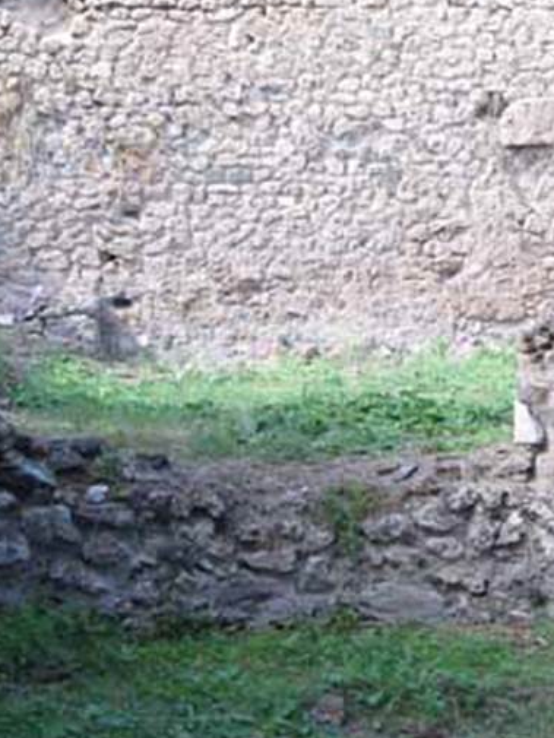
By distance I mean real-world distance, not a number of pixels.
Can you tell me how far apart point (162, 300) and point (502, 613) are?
6.69m

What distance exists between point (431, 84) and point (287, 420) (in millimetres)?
4840

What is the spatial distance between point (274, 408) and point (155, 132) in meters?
4.26

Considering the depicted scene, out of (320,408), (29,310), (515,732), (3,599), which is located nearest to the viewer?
(515,732)

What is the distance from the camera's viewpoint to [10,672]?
6523 millimetres

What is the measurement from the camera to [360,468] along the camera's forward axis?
8102 millimetres

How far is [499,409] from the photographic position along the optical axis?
396 inches

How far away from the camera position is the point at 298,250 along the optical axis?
539 inches

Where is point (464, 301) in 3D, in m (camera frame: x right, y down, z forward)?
(1.40, -0.50, 13.63)

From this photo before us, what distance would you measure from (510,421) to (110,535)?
306 cm

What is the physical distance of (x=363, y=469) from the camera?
8.05 m

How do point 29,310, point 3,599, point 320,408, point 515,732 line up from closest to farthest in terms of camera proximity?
point 515,732
point 3,599
point 320,408
point 29,310

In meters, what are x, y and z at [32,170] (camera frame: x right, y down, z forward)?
(-1.85, -1.50, 13.73)

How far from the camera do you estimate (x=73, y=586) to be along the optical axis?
717cm

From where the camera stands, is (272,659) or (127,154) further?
(127,154)

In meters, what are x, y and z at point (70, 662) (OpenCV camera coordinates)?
(-0.75, 1.07, 6.63)

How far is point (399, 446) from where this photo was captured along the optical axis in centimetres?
885

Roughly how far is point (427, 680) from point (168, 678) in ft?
3.00

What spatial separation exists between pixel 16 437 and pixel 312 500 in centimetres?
124

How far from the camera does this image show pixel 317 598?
289 inches

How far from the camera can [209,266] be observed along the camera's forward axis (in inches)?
538

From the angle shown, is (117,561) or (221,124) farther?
(221,124)

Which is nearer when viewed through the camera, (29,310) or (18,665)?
(18,665)
